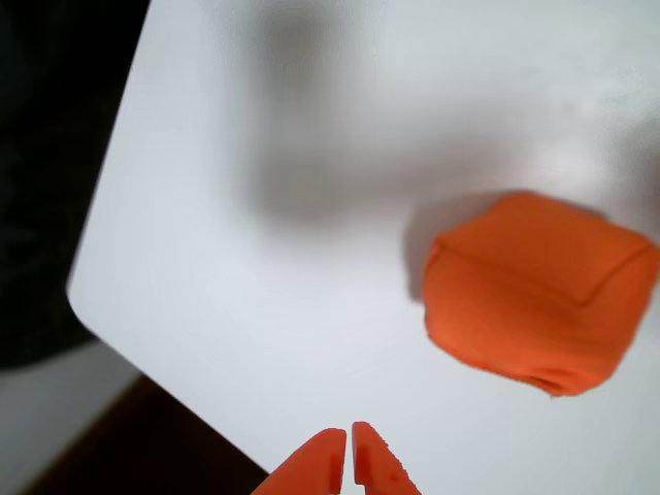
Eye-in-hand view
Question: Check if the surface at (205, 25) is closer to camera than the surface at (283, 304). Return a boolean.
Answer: true

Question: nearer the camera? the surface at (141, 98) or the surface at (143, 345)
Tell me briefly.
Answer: The surface at (141, 98) is closer.

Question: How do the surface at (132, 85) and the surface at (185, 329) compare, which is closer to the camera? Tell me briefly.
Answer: The surface at (132, 85) is closer to the camera.

